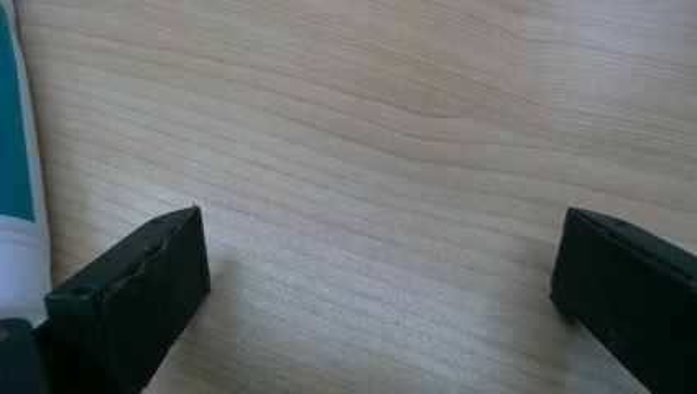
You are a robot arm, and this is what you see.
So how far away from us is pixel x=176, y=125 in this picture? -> About 5 inches.
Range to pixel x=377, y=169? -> About 5 inches.
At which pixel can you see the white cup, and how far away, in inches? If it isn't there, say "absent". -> absent
